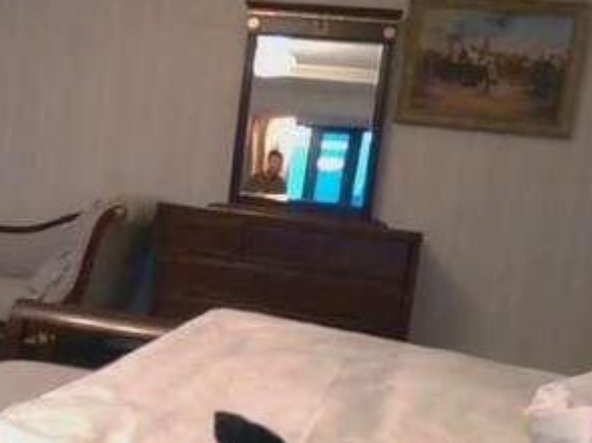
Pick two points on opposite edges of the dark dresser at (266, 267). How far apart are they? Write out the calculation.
True size ≈ 112.1 cm
Endpoints: (154, 258), (414, 281)
Apparent size = √((414 − 154)² + (281 − 258)²) = 261 px
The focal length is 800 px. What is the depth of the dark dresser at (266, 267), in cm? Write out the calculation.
Depth = focal length × true size / apparent size = 800 × 112.1 / 261 = 343.6 cm
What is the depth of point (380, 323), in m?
3.33
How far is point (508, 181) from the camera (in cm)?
365.2
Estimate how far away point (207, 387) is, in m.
1.20
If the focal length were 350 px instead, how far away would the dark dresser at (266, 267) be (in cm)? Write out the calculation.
Depth = focal length × true size / apparent size = 350 × 112.1 / 261 = 150.3 cm
